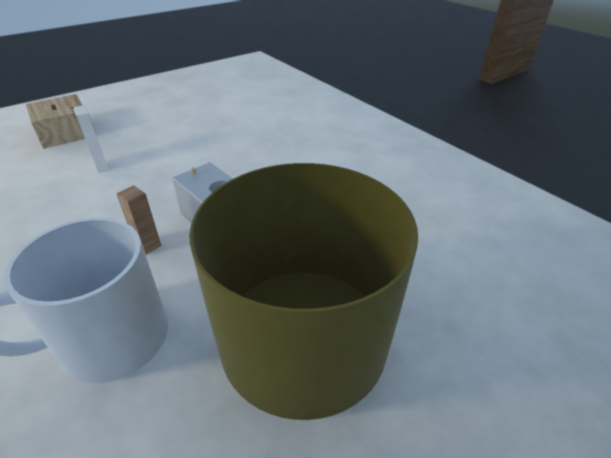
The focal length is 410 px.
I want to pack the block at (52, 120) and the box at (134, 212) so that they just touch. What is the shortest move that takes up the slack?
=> 25.6 cm
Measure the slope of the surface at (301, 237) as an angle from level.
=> 89°
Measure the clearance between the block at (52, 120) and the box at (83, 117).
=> 7.7 cm
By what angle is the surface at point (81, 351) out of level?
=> 90°
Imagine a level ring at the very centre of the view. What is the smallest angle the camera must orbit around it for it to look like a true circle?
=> 49°
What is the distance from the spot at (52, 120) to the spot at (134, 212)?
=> 28.1 cm
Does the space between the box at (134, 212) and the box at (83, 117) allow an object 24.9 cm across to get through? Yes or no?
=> No
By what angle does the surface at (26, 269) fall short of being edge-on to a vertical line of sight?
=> 0°
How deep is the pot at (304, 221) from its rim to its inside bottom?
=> 11.4 cm
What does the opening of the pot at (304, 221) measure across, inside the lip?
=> 13.3 cm
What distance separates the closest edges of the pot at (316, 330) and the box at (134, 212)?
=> 10.9 cm
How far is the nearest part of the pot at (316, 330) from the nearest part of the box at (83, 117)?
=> 27.7 cm
